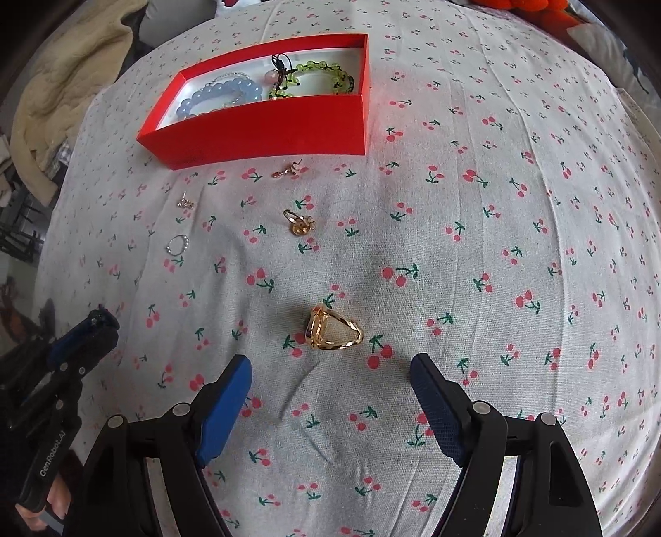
Question: Can you tell how far the point at column 335, row 364 is from the camera, in cm?
Answer: approx. 12.7 cm

Question: need distance the point at column 424, row 180 to the point at column 360, row 82
I need it in cm.
Answer: approx. 7.3 cm

Question: Camera distance of the point at column 360, row 82, in cm?
Answer: approx. 10.6 cm

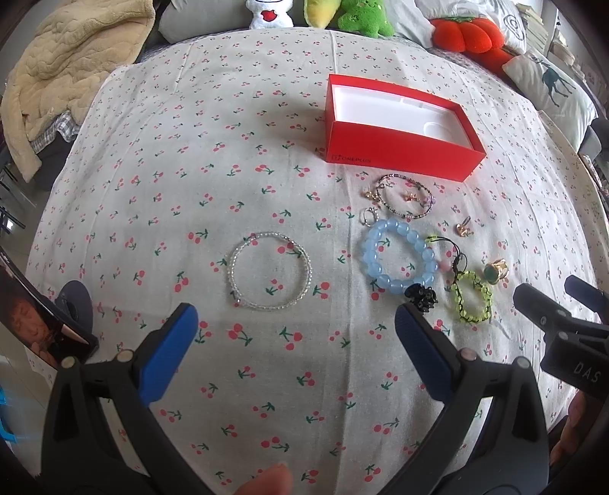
Question: Can you tell how far the point at column 438, row 245 is from the camera, in cm?
Answer: approx. 18.7 cm

Question: need distance the point at column 117, row 311 to the point at column 469, row 109
I need it in cm.
Answer: approx. 61.5 cm

Question: Camera distance of the point at column 482, row 271, in cm?
Answer: approx. 17.4 cm

